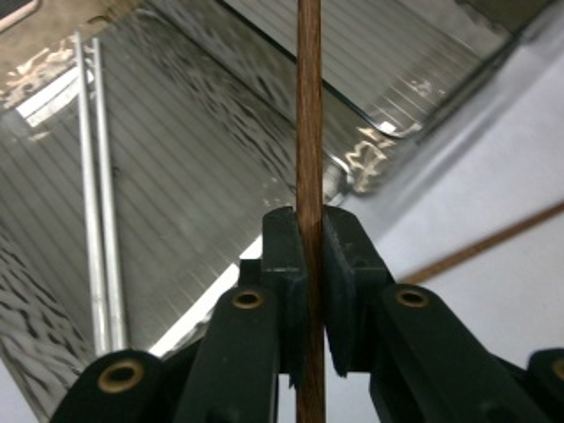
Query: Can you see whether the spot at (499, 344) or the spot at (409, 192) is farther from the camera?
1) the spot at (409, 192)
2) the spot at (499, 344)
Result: 1)
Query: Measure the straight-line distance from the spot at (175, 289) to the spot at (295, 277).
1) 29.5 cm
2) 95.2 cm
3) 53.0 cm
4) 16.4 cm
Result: 4)
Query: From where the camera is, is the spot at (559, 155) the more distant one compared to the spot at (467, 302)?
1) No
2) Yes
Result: 2)
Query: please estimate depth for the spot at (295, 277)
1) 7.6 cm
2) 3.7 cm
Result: 1)
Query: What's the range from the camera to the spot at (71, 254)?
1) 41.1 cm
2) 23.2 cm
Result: 2)
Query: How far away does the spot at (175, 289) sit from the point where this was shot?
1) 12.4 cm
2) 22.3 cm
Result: 2)
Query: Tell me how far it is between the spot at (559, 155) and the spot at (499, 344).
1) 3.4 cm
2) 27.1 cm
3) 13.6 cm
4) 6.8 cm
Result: 3)
